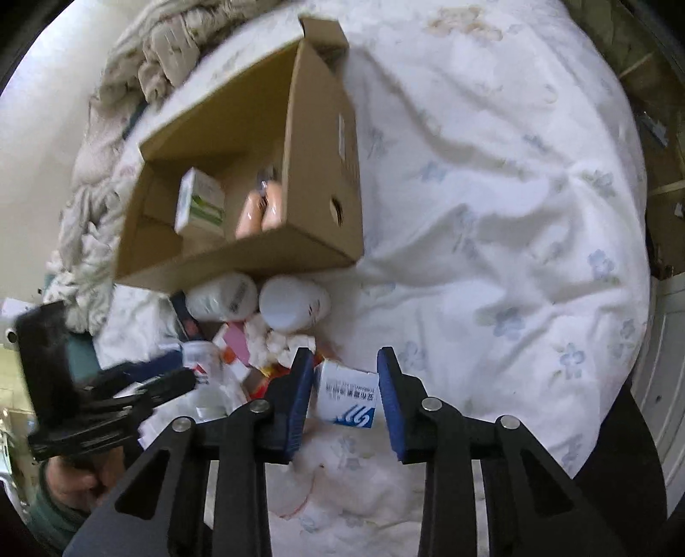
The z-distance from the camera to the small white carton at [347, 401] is 4.2 inches.
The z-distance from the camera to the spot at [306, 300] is 6.6 inches.
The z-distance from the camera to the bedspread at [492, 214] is 5.6 inches.
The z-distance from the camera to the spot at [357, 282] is 7.6 inches.
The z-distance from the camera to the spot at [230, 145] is 10.6 inches.
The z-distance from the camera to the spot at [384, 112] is 8.1 inches.
